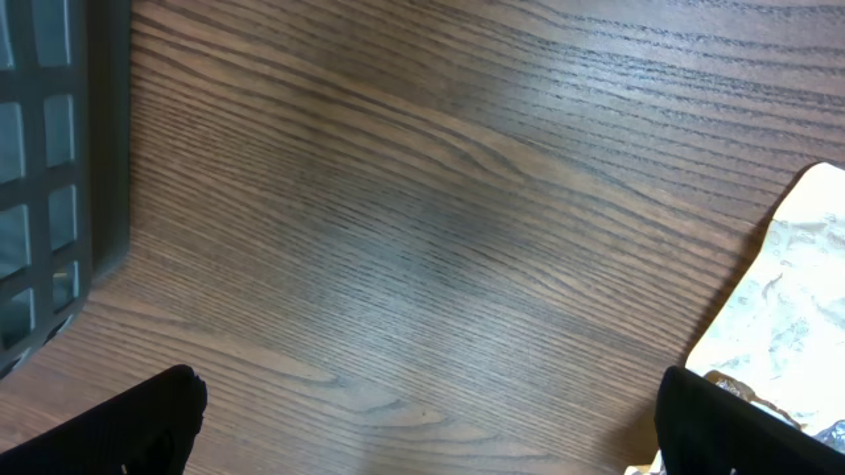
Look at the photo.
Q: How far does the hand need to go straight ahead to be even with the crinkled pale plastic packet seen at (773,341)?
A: 8.2 centimetres
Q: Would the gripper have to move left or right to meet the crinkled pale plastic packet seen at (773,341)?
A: Right
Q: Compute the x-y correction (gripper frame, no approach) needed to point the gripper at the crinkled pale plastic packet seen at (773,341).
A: Right 15.9 centimetres / down 5.4 centimetres
